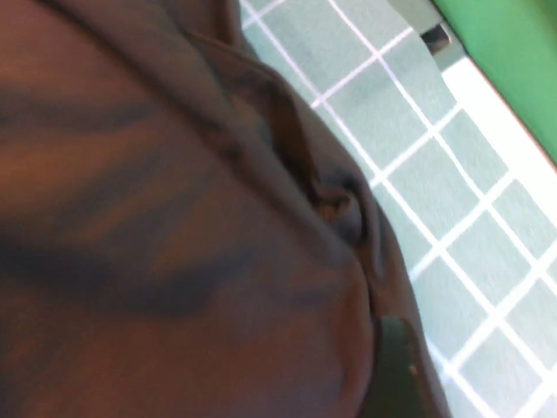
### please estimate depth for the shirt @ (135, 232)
Around 24.1cm.

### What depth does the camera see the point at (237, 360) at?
Around 24.0cm.

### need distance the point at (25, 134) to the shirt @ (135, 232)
Around 6.4cm.

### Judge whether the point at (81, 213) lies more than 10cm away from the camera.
Yes.

